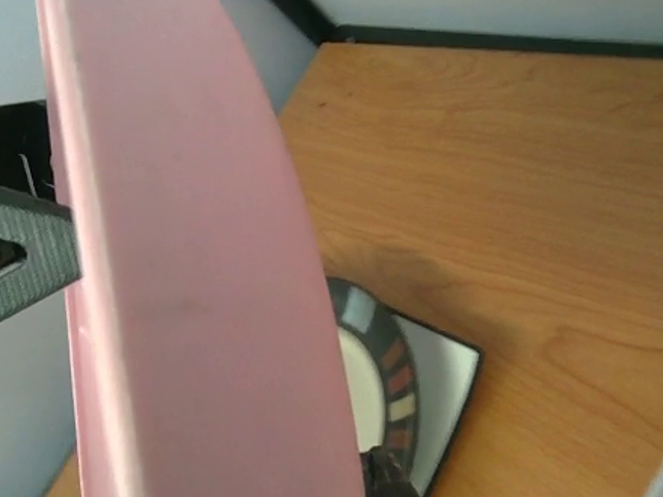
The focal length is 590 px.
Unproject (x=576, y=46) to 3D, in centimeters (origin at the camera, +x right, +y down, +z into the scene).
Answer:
(18.7, -15.4, 46.3)

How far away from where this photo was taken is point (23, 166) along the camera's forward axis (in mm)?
222

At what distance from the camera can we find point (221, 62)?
78 mm

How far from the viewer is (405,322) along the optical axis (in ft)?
1.343

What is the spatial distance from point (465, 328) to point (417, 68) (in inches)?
10.63

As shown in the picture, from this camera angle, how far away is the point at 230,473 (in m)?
0.057

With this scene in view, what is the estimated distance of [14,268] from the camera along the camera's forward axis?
0.478ft

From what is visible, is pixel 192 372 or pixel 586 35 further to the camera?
pixel 586 35

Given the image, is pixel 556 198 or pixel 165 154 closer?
pixel 165 154

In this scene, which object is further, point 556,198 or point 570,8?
point 570,8

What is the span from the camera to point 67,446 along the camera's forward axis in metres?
0.734

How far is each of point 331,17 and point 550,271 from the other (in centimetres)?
46.8

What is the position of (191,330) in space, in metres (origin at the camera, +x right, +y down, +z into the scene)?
(-0.015, 0.009, 0.062)

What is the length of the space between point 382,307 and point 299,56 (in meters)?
0.454

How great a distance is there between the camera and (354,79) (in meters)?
0.615

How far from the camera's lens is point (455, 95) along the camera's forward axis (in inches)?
19.97

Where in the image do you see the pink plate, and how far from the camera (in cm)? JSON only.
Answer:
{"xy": [201, 286], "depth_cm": 6.4}

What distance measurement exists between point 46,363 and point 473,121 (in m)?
0.551
